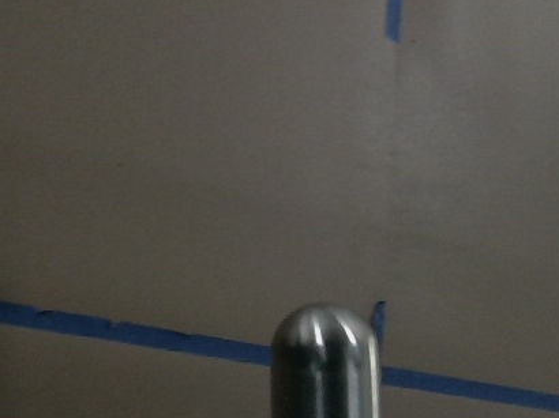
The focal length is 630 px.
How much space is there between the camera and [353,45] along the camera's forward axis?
40.0 centimetres

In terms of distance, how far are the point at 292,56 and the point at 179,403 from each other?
0.682ft

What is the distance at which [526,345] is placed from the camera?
1.263ft

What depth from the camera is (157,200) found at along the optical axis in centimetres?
32.1

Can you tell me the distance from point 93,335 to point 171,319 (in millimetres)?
37

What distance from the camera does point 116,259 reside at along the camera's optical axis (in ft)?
0.999

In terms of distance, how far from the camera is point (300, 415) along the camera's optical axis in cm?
13.0

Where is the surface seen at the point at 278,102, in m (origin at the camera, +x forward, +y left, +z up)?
(0.366, 0.000, 0.061)

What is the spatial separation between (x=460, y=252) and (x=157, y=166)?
18.9 cm

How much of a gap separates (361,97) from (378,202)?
67mm

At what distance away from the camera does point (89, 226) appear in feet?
0.999

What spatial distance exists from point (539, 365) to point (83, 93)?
0.306 metres

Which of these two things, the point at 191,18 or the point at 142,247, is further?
the point at 191,18

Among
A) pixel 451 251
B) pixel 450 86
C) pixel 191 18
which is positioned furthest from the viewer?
pixel 450 86

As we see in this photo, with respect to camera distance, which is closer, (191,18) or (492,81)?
(191,18)

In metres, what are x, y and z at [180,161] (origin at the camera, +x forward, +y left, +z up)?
(0.332, 0.051, 0.025)

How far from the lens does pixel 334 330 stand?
0.465 feet

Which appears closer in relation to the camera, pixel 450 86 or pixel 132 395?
pixel 132 395

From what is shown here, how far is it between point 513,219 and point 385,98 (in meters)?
0.115

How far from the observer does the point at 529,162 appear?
0.430m

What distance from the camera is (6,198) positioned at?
29.4 centimetres

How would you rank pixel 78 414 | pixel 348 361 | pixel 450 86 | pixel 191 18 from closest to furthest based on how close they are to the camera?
pixel 348 361 < pixel 78 414 < pixel 191 18 < pixel 450 86

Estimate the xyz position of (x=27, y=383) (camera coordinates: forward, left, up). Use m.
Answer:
(0.275, 0.110, -0.077)
